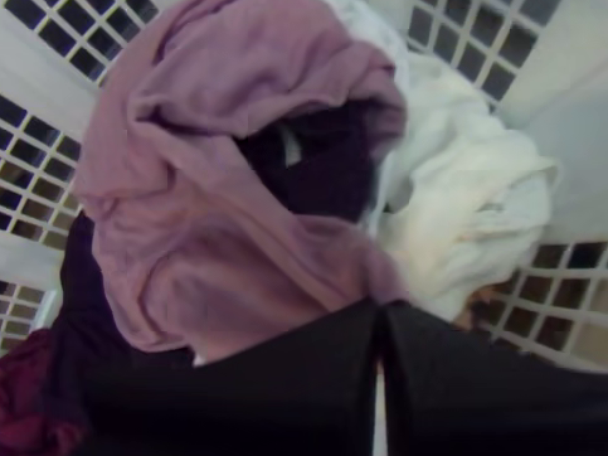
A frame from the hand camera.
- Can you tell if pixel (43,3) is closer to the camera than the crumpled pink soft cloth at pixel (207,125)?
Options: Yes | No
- No
